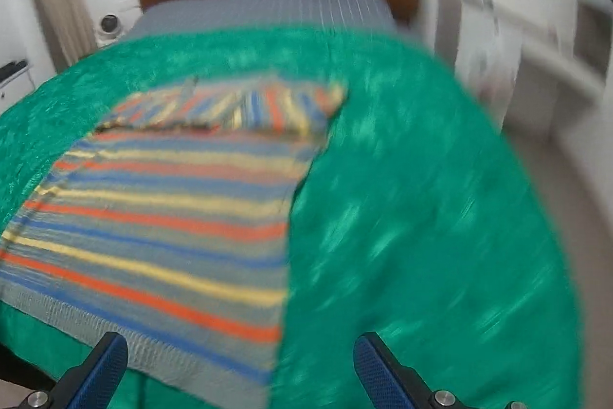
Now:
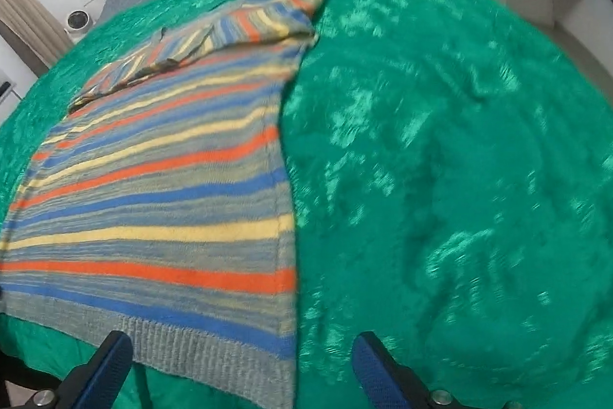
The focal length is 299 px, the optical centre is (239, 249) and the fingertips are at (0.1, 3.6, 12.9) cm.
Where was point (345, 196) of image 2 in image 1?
[323, 285]
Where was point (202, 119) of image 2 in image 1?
[226, 195]
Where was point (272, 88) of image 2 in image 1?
[287, 188]
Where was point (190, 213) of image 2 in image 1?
[207, 271]
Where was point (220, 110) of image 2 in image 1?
[241, 192]
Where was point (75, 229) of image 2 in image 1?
[97, 250]
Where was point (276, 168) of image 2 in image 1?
[280, 257]
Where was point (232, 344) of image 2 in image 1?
[225, 371]
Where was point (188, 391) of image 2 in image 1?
[179, 401]
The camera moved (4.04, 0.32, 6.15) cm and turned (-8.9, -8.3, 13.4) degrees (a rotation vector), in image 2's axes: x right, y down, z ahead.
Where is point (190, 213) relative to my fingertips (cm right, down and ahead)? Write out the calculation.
Same point in image 1: (207, 271)
Lens distortion: small
With the camera's turn undone = (207, 271) rotated by (8.9, 8.3, -13.4) degrees = (251, 227)
Disparity in x = 251 - 190 = 61 px
Pixels from centre = 251 - 239 = 12 px
Depth = (focal length * move right - pixels from centre * move ahead) / disparity = (299 * 4.04 - 12 * 6.15) / 61 = (1207.96 - 73.8) / 61 = 1134.16 / 61 = 18.6 cm
Right of the camera = (x - centre x) * depth / focal length = (190 - 239) * 18.6 / 299 = -3.0 cm
Down from the camera = (y - centre y) * depth / focal length = (213 - 249) * 18.6 / 299 = -2.2 cm
From the fingertips = (right, down, depth) - fingertips = (-3.0, -2.2, 18.6) - (0.1, 3.6, 12.9) = (-3.1, -5.8, 5.7) cm
If I closed now, would that point be between the fingertips? no
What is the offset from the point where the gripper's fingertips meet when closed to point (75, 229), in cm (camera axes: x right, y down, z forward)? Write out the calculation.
Same point in image 1: (97, 250)
Lens distortion: too large to triangulate
Depth by eye: about 23.1 cm
Right of the camera: about -14.3 cm
Down from the camera: about -1.8 cm
From the fingertips = (right, down, depth) - fingertips = (-14.3, -1.8, 23.1) - (0.1, 3.6, 12.9) = (-14.4, -5.4, 10.2) cm
If I closed now, would that point be between the fingertips? no
